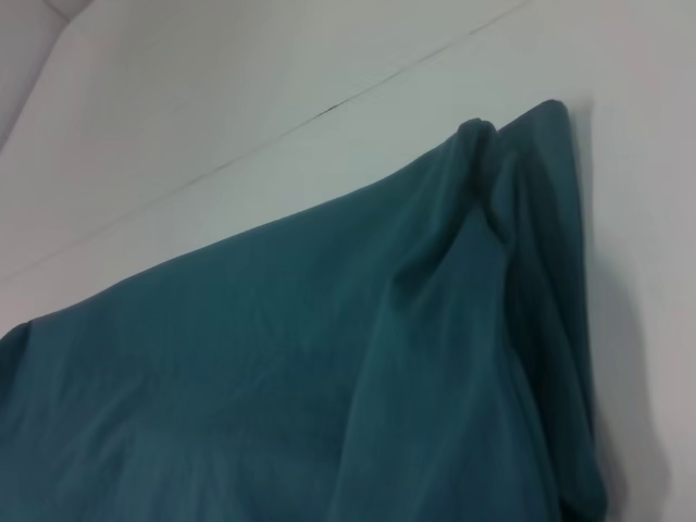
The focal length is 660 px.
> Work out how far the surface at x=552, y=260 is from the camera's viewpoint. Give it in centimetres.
26.7 centimetres
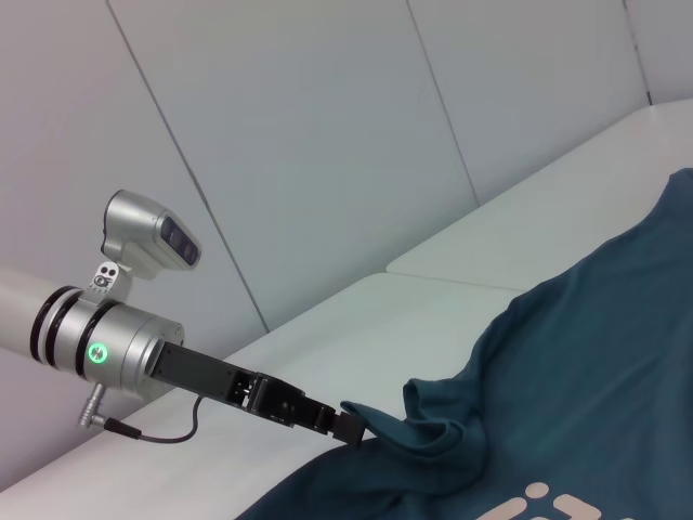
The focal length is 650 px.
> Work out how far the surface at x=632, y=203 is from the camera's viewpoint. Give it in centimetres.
74.8 centimetres
